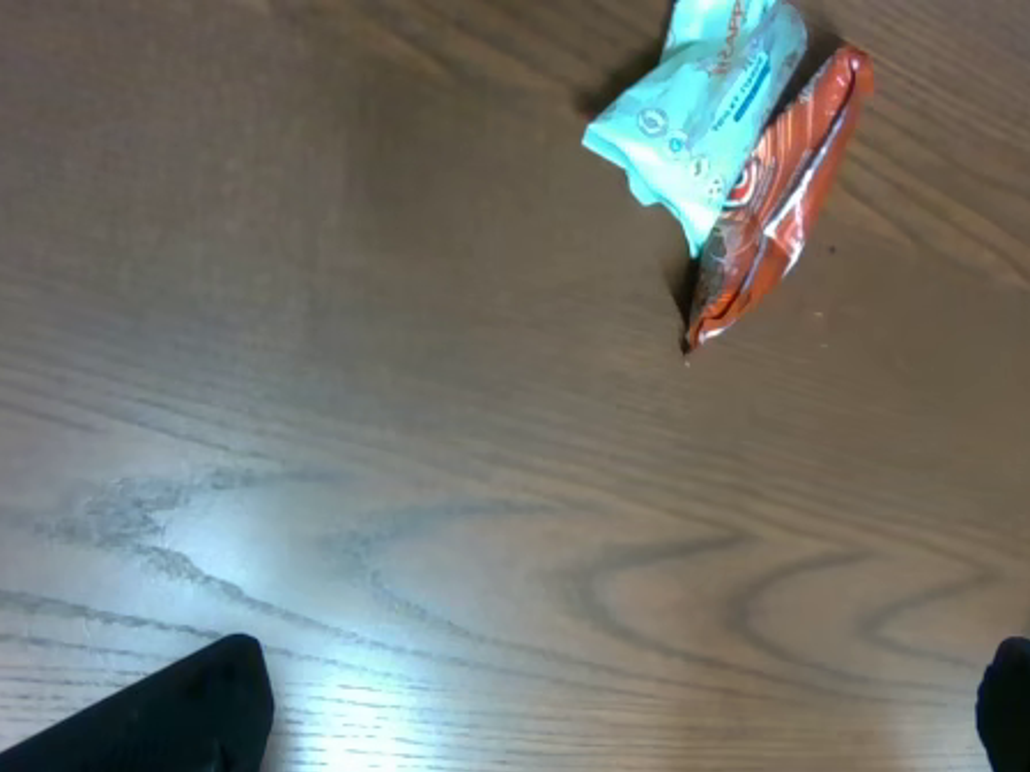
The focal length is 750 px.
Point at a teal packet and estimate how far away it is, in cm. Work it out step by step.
Location: (679, 127)
Edges: (641, 79), (758, 139)
Apparent size = sqrt((758 - 641)^2 + (139 - 79)^2) = 131 px
Real size: about 6.0 cm
Depth = focal length * real size / apparent size = 750 * 6.0 / 131 = 34.4 cm
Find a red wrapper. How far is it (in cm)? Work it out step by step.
Location: (750, 251)
Edges: (709, 339), (849, 47)
Apparent size = sqrt((849 - 709)^2 + (339 - 47)^2) = 324 px
Real size: about 15.2 cm
Depth = focal length * real size / apparent size = 750 * 15.2 / 324 = 35.2 cm
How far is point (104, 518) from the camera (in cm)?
30.7
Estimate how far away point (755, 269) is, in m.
0.36
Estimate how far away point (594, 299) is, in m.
0.37
